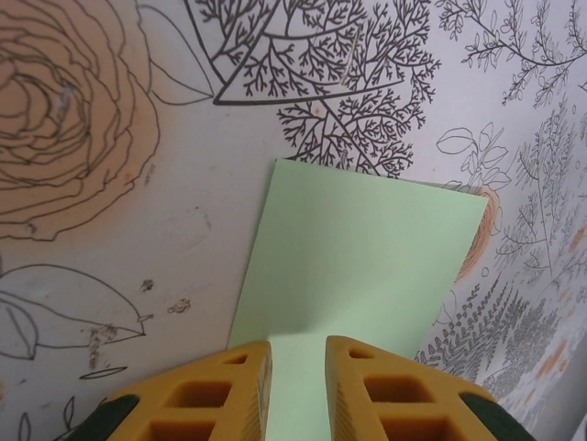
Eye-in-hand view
**Question:** Give me the difference in range between pixel [528, 281] and pixel [252, 364], the first being farther.
(A) 142 millimetres (B) 227 millimetres (C) 575 millimetres (D) 361 millimetres
**Answer:** (A)

**Question:** camera to pixel [222, 168] distance pls
(A) 45 millimetres (B) 67 millimetres
**Answer:** (B)

**Question:** How far apart, point to point, are pixel [359, 184] and pixel [415, 138]?
(A) 42 millimetres (B) 142 millimetres (C) 77 millimetres (D) 23 millimetres
**Answer:** (D)

**Question:** How far from the camera would you say pixel [415, 138] is?
(A) 99 millimetres (B) 56 millimetres (C) 176 millimetres
**Answer:** (A)

**Question:** Depth reading at pixel [310, 265]?
(A) 152 millimetres (B) 55 millimetres (C) 91 millimetres
**Answer:** (C)

**Question:** what is distance between pixel [222, 168] and pixel [488, 311]
(A) 183 millimetres (B) 104 millimetres (C) 320 millimetres (D) 561 millimetres
**Answer:** (A)

**Question:** What's the distance to pixel [488, 311] from the camera position?
(A) 283 millimetres (B) 89 millimetres (C) 131 millimetres (D) 193 millimetres
**Answer:** (D)

**Question:** What's the camera's distance to pixel [359, 184]?
(A) 177 millimetres (B) 92 millimetres (C) 343 millimetres (D) 47 millimetres
**Answer:** (B)

